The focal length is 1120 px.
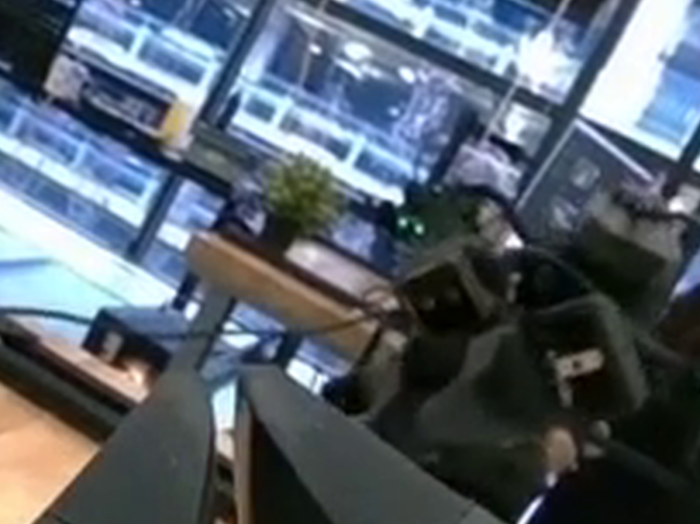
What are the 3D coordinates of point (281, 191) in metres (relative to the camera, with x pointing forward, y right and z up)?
(2.478, -0.160, 0.156)

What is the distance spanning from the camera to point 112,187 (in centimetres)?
468.0

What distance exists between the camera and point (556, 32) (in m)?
4.75

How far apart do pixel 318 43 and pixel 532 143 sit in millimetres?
961

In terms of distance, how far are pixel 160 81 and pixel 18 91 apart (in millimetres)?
638

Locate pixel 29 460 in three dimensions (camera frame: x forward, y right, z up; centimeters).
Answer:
(69.2, -20.4, -12.7)

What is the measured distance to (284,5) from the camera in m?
4.78

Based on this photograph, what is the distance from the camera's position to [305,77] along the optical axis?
15.664ft

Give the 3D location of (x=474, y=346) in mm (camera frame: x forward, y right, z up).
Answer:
(625, 62, -45)

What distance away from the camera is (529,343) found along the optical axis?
2.011ft

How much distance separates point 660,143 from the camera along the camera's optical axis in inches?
186.58

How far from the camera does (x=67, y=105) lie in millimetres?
4462

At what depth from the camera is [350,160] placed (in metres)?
4.76

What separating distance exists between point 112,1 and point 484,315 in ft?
14.59

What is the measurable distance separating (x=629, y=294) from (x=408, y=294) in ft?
0.40

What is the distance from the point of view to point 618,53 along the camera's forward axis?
4749 millimetres
